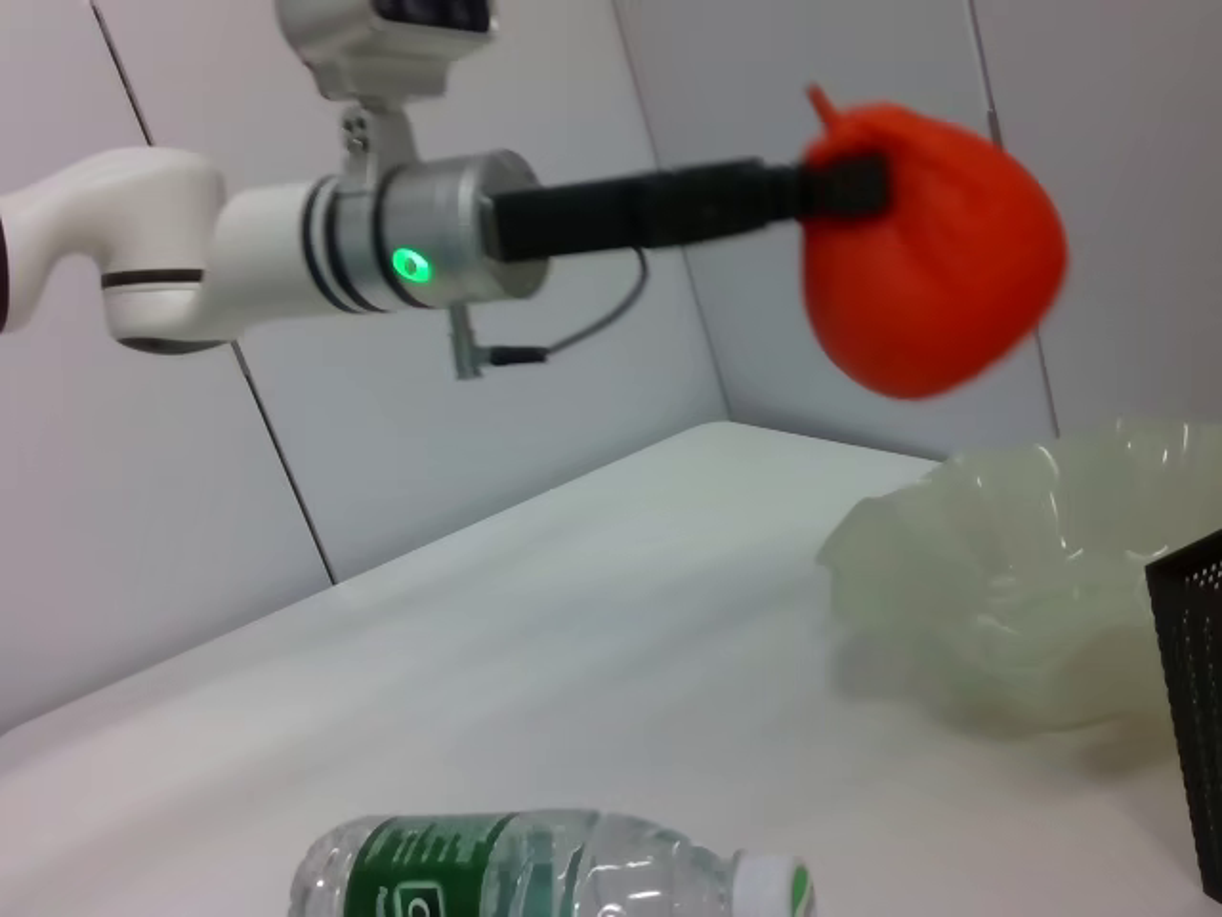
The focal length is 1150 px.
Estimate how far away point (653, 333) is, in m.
0.974
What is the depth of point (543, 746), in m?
0.552
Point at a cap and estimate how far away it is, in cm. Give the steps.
Position in the image: (774, 887)
Opposite edges: (734, 884), (812, 884)
Span in pixels = 812 - 734 = 78 px
Actual span ≈ 2.4 cm
Distance from the camera = focal length * actual span / span in pixels = 1150 * 2.4 / 78 = 35.4 cm
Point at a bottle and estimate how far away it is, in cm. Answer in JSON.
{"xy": [531, 864], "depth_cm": 37.6}
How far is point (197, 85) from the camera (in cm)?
79.2
